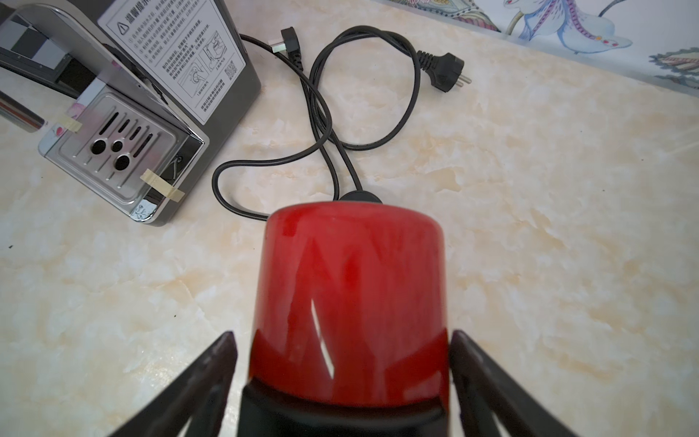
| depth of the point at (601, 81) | 12.7 in |
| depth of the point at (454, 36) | 13.4 in |
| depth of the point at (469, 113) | 12.3 in |
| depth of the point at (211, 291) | 10.5 in |
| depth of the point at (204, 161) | 11.2 in |
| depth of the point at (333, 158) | 11.9 in |
